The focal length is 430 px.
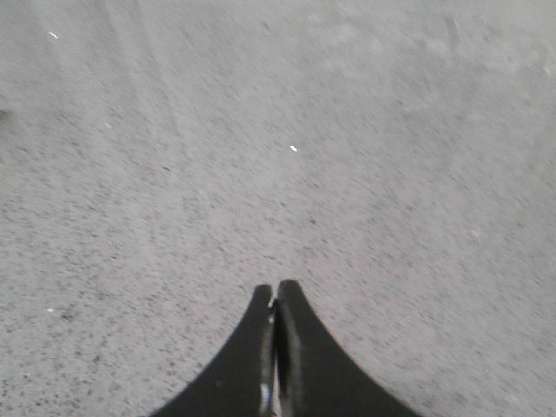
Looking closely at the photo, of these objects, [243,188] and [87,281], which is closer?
[87,281]

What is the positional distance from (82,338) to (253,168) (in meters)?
0.171

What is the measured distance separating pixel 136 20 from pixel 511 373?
52.2cm

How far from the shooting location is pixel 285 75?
450 millimetres

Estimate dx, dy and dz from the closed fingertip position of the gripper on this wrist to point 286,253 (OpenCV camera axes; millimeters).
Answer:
(4, 5, 171)

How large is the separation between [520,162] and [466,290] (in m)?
0.147

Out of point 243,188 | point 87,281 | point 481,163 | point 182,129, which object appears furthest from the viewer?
point 182,129

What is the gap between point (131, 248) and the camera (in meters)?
0.289

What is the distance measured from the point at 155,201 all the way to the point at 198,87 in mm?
159

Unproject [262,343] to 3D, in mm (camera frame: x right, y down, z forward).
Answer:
(-2, 28, 82)

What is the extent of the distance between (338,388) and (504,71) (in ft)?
1.584

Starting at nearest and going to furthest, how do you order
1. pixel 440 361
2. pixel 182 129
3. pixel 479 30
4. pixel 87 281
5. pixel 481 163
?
pixel 440 361, pixel 87 281, pixel 481 163, pixel 182 129, pixel 479 30

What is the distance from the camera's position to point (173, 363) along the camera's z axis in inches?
9.27

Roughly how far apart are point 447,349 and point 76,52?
46.0 cm

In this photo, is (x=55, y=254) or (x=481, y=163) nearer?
(x=55, y=254)

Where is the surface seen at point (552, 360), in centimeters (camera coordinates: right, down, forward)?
(15.5, 9.1, 24.0)

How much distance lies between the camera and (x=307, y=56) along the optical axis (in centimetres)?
47.8

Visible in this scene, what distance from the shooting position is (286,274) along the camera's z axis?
276 millimetres

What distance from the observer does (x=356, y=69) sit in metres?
0.459

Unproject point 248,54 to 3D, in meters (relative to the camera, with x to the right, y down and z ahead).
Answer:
(-0.029, -0.160, 0.477)

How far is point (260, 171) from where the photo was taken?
345mm

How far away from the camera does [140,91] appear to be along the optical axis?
1.388ft

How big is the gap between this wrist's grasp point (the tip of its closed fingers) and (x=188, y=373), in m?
0.140

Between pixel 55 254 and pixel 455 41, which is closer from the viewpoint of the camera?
pixel 55 254

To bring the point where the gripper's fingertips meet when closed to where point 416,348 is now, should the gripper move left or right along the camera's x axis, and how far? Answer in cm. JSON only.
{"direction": "right", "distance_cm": 7.7}

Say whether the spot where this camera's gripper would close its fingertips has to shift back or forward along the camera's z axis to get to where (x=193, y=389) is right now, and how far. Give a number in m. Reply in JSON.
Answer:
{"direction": "back", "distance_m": 0.048}

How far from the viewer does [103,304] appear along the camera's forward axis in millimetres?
260
